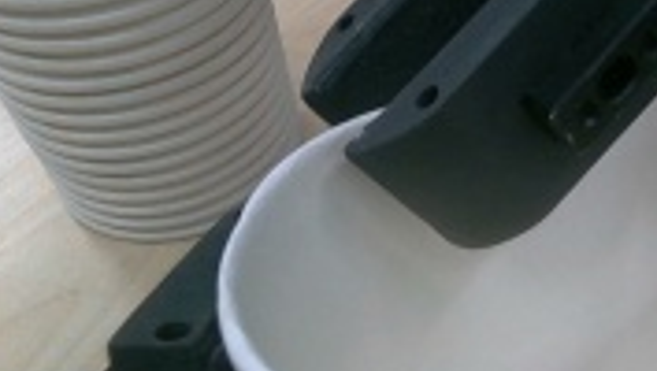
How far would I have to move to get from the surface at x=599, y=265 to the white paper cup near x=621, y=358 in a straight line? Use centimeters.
1.3 centimeters
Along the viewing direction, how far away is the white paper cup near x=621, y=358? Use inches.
3.9 inches
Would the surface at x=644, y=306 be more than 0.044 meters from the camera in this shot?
yes
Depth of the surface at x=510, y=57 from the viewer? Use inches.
3.4 inches
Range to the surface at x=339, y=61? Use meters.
0.110 meters
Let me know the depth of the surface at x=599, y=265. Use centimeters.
9.8 centimeters
